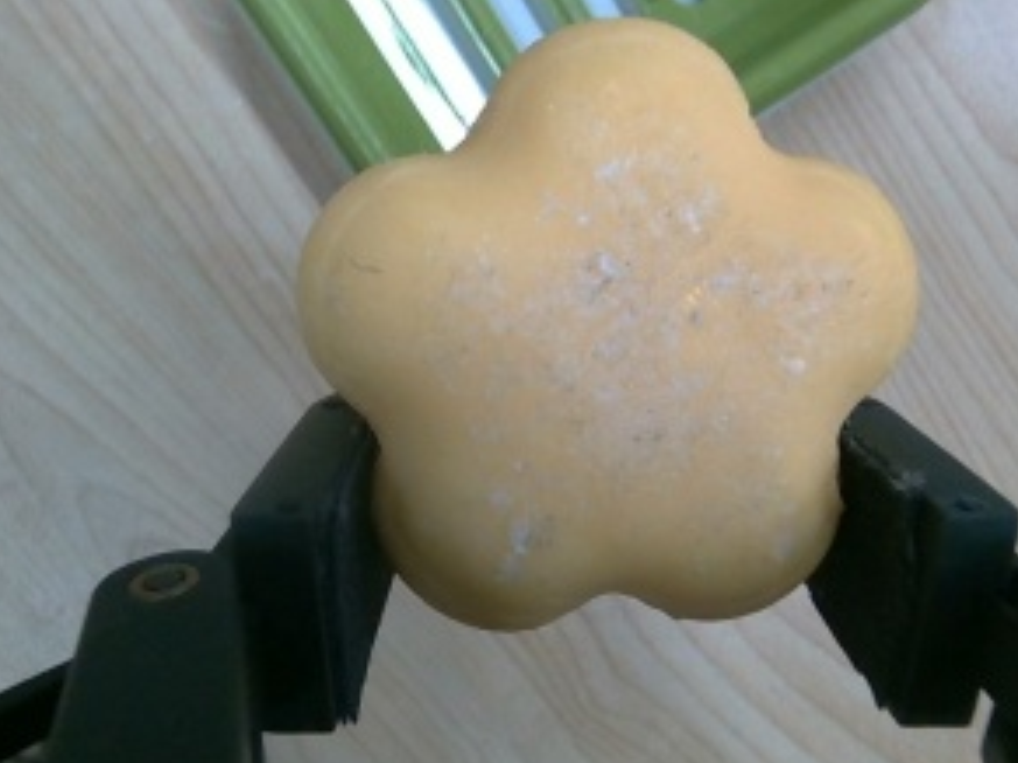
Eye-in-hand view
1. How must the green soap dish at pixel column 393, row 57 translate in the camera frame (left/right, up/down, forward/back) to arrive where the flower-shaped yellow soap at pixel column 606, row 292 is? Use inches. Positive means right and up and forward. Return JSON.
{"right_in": 1.2, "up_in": -2.0, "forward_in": -2.4}
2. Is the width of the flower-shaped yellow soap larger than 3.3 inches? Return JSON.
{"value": false}
